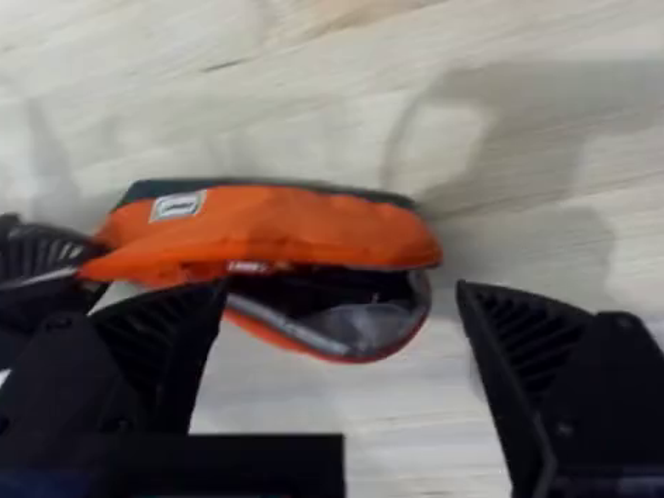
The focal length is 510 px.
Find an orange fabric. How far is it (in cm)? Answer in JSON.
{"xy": [269, 224], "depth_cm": 28.0}
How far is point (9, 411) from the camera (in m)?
0.115
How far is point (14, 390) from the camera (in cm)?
12.1
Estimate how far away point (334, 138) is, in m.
0.351
